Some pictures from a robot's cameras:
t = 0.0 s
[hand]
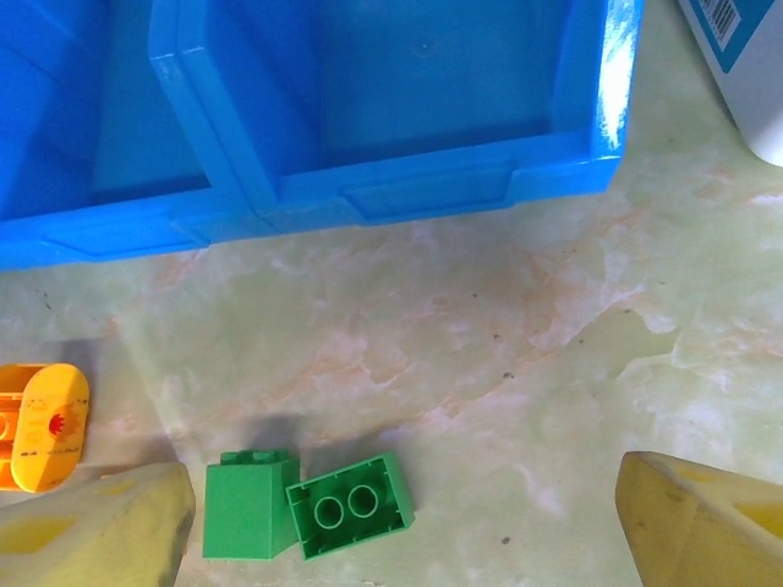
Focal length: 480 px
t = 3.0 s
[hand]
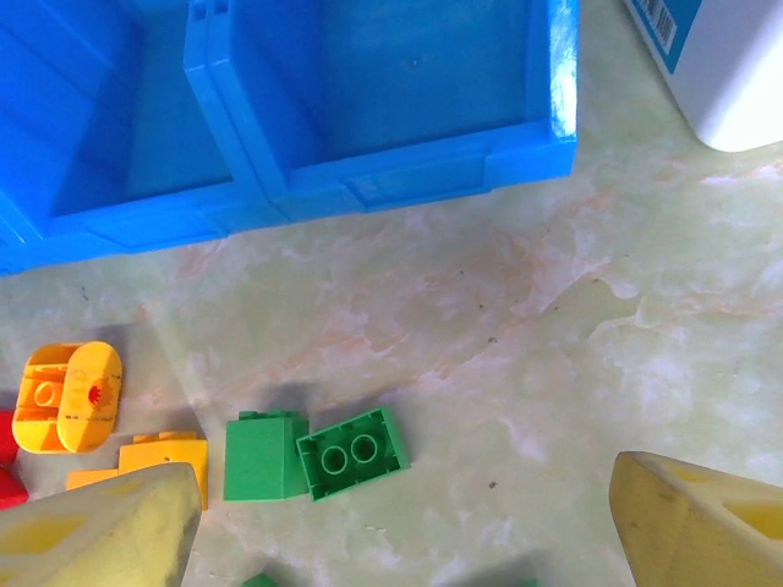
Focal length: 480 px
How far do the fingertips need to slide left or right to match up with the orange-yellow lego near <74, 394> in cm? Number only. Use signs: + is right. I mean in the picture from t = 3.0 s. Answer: -17.9
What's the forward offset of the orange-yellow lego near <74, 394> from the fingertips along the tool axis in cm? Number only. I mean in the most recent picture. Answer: 14.4
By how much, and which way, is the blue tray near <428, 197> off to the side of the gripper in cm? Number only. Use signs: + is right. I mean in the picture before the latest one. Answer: 1.3
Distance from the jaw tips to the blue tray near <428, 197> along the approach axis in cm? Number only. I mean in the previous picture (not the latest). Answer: 14.0
